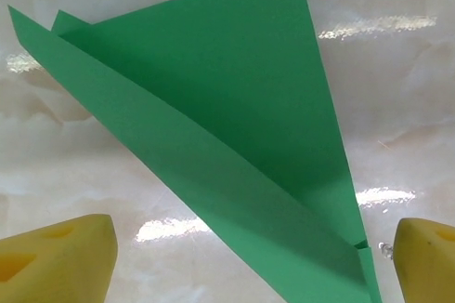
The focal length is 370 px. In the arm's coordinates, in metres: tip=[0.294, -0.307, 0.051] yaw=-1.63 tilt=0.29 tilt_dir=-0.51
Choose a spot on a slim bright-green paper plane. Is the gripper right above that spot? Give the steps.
Slim bright-green paper plane: at (206, 81)
Going straight down, the gripper lands at: (241, 175)
Gap right in the picture ≈ -0.012 m
Gap up in the picture ≈ 0.035 m
Picture right, in the arm's axes = (cos(yaw), sin(yaw)) = (cos(-1.63), sin(-1.63)) = (-0.059, -0.998)
Picture up, in the arm's axes = (-sin(yaw), cos(yaw)) = (0.998, -0.059)
Move = gap right · picture right + gap up · picture up = -0.012 · (-0.059, -0.998) + 0.035 · (0.998, -0.059) = (0.036, 0.010) m
Goal = tip + move = (0.294, -0.307) + (0.036, 0.010) = (0.330, -0.297) m
Distance to move = √(0.036² + 0.010²) = 0.037 m
Lined up (within 0.02 m)? 0.037 ≥ 0.02, so no
